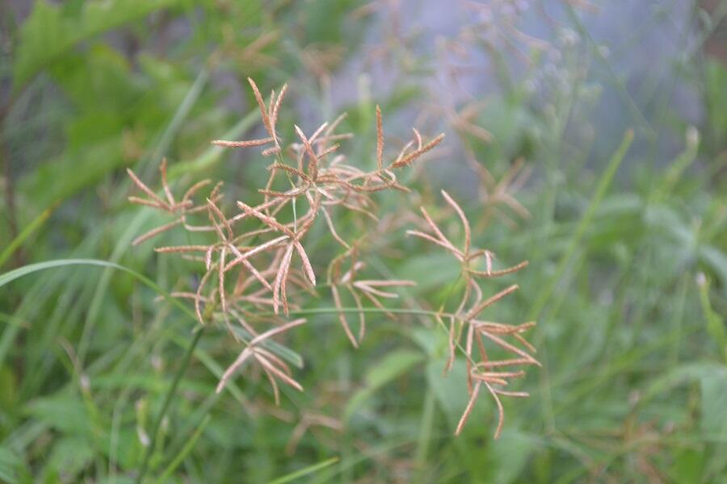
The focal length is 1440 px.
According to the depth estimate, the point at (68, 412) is 47.7 centimetres from the camera.
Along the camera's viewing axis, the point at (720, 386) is 48.8 centimetres out.
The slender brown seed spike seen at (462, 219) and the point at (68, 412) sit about 17.4 centimetres from each other.
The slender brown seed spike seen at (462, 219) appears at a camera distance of 37.3 centimetres.
